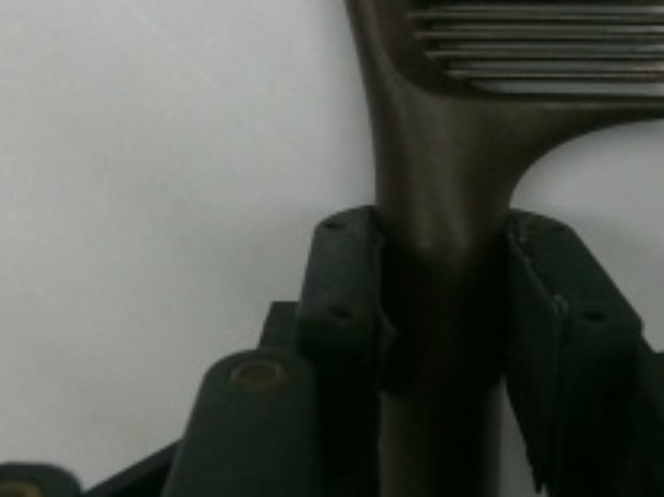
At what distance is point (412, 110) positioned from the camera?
0.079m

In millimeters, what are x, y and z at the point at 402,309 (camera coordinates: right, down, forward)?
(9, 7, 86)

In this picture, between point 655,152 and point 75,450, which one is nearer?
point 655,152

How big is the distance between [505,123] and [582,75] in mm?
11

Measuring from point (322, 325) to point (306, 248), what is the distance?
0.041 meters

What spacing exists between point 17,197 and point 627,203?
0.096m

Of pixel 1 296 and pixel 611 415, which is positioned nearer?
pixel 611 415

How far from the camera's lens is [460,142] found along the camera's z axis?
7.9cm

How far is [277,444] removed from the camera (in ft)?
0.194

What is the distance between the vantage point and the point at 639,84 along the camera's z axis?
0.080 meters

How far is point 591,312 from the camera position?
0.225 feet

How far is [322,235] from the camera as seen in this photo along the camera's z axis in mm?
86

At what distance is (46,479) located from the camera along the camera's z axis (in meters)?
0.059

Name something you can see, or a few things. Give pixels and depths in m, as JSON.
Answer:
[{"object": "comb", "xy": [441, 161], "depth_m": 0.080}]

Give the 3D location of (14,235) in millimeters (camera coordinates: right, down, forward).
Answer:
(-51, -2, 117)

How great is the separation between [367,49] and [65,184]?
5.9 cm

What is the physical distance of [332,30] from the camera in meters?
0.103

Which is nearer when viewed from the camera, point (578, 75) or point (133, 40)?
point (578, 75)
